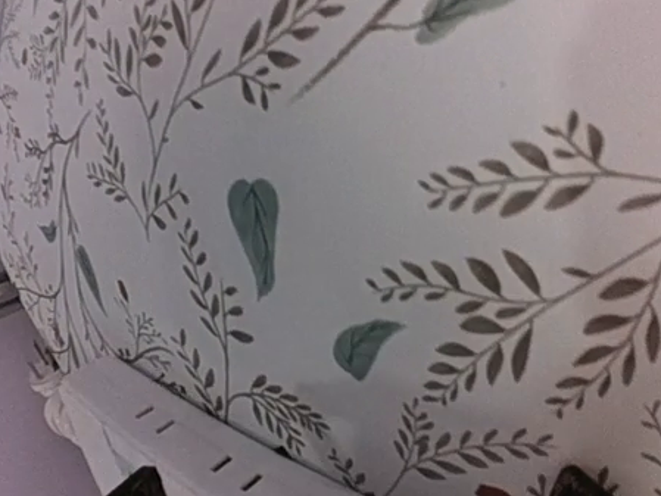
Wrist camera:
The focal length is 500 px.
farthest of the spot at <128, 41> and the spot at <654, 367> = spot at <128, 41>
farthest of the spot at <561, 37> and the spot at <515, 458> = spot at <515, 458>
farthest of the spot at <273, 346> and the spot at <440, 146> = spot at <273, 346>
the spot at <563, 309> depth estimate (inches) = 3.2
